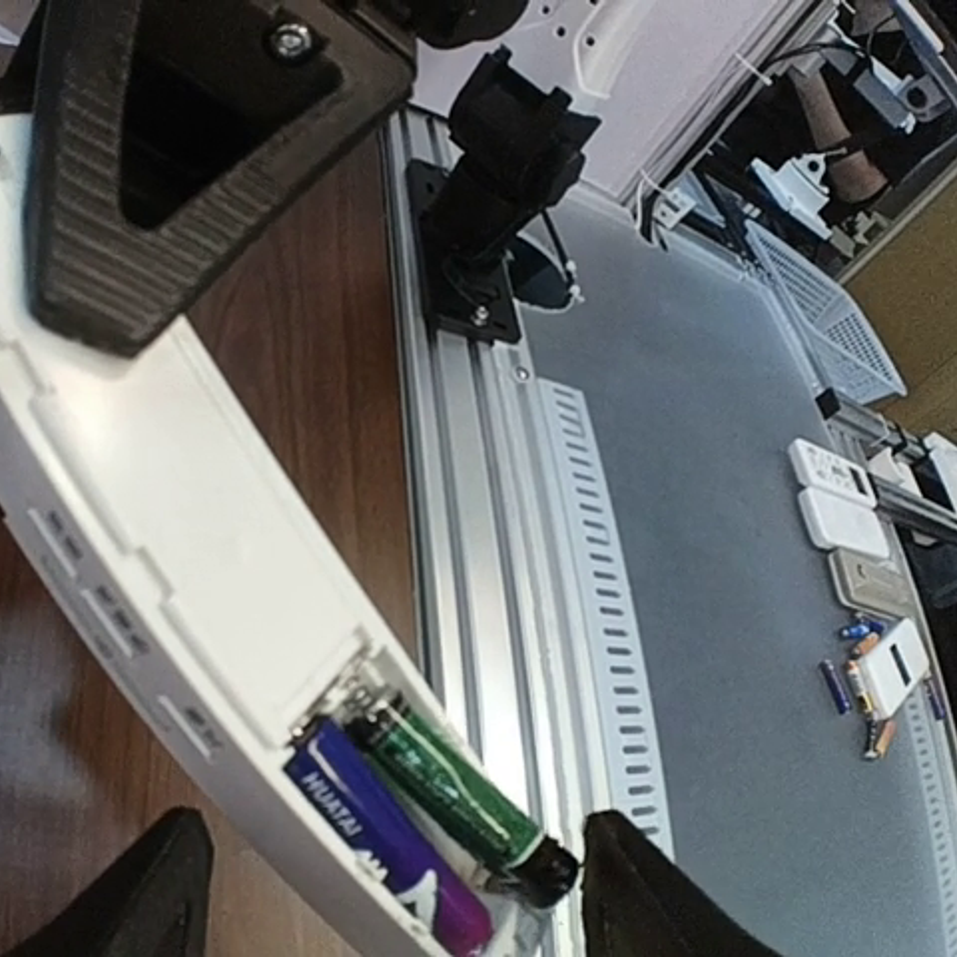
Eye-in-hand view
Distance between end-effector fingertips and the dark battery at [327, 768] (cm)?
2.8cm
